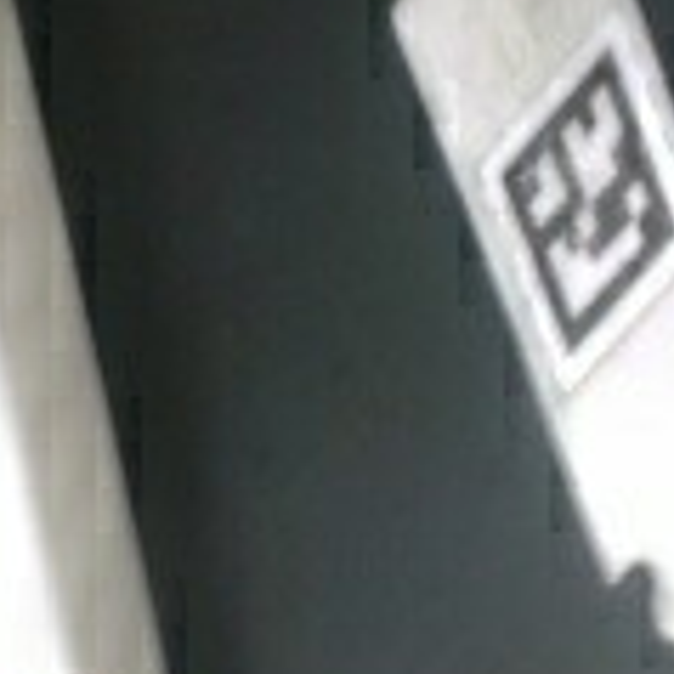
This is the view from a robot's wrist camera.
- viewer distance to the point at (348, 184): 0.17 meters
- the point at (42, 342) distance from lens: 0.16 meters
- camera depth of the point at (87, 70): 0.17 meters
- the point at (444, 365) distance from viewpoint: 0.17 meters
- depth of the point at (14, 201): 0.16 meters
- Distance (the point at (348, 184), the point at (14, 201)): 0.06 meters
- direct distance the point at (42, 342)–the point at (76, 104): 0.03 meters
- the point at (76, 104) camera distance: 0.17 meters
